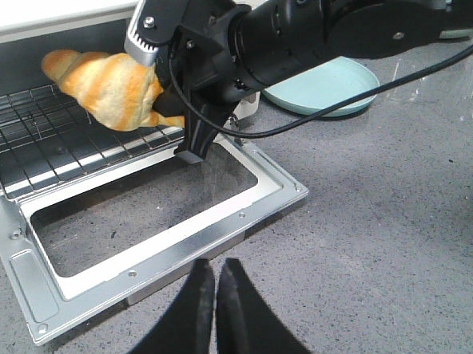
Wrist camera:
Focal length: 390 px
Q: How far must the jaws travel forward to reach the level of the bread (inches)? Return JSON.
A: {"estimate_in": 10.6}
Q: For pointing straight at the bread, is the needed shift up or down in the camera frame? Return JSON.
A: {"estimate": "up"}
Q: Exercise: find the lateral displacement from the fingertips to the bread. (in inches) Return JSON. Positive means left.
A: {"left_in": 3.6}
